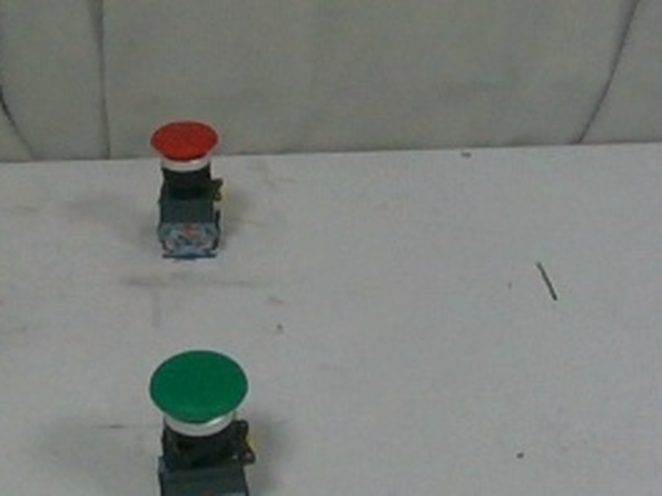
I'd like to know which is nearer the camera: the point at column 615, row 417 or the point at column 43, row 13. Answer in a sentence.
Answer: Weighing the point at column 615, row 417 against the point at column 43, row 13 for camera distance, the nearer is the point at column 615, row 417.
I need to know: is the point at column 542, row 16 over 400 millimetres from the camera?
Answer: yes
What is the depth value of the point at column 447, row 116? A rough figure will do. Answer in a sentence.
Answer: The camera sees the point at column 447, row 116 at a depth of 697 millimetres.
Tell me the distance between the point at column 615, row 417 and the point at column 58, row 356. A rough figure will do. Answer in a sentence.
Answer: The straight-line distance between the point at column 615, row 417 and the point at column 58, row 356 is 280 millimetres.
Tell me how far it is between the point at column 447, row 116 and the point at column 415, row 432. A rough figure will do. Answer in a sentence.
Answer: The distance separating the point at column 447, row 116 and the point at column 415, row 432 is roughly 282 millimetres.
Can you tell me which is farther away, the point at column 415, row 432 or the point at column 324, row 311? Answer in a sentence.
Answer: Comparing the point at column 324, row 311 and the point at column 415, row 432, the more distant object is the point at column 324, row 311.
